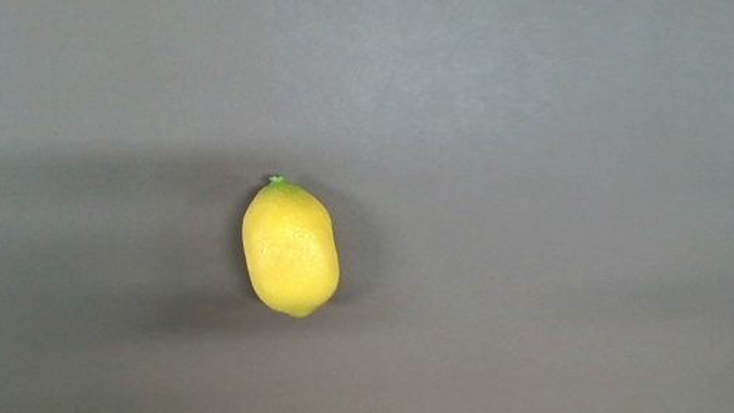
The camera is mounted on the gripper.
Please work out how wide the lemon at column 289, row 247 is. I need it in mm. 57 millimeters.
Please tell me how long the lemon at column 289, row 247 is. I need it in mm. 94 millimeters.
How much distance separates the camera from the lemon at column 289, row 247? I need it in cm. 33.1 centimeters.
